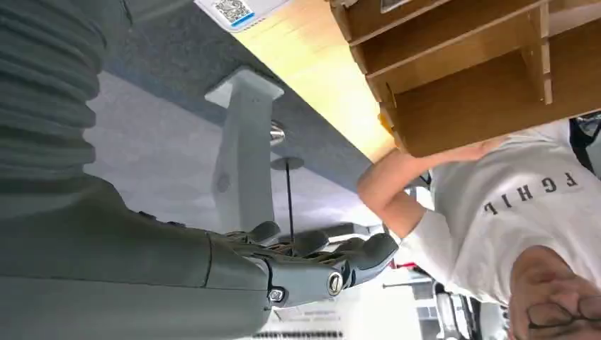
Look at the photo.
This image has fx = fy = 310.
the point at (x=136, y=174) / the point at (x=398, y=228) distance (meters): 2.3
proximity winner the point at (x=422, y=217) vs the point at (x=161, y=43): point at (x=422, y=217)
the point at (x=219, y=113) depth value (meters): 1.7
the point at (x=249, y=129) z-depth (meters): 1.4
